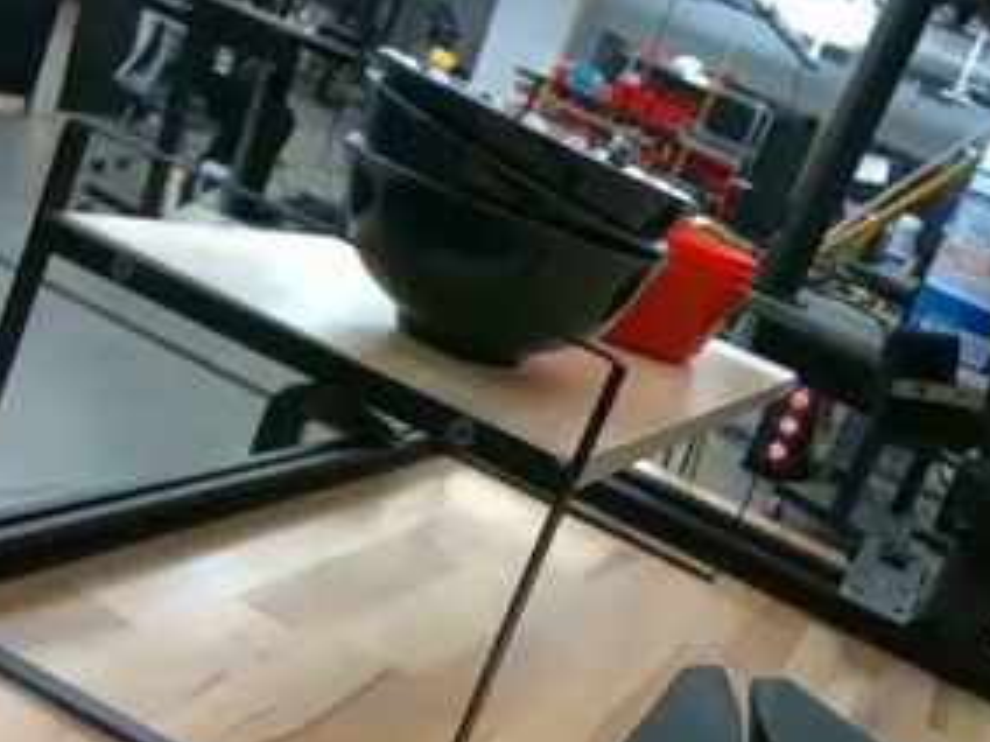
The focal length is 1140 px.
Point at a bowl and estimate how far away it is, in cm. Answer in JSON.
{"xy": [505, 288], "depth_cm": 43.4}
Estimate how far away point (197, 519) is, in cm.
66.8
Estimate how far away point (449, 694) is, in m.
0.603
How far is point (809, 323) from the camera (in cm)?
130.1
